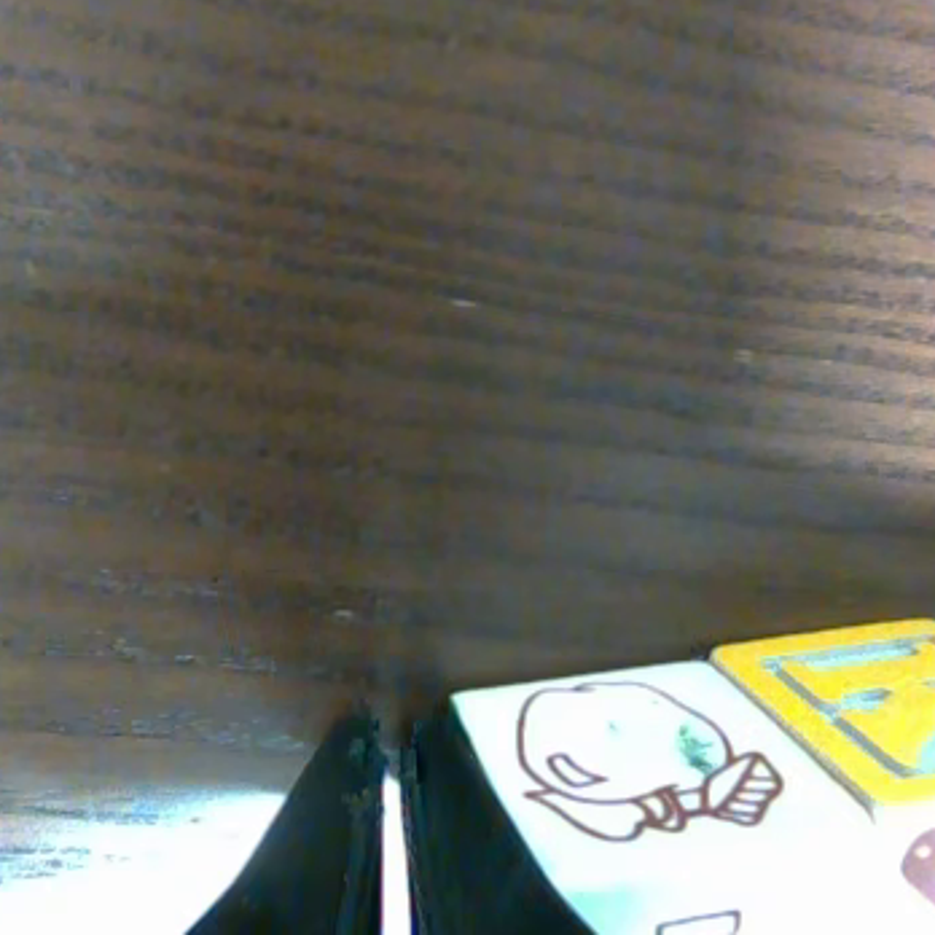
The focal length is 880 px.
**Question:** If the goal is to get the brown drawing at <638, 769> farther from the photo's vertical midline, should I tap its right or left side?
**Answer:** Left

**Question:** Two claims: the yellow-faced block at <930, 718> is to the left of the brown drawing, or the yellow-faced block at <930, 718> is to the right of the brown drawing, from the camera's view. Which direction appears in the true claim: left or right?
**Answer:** Right

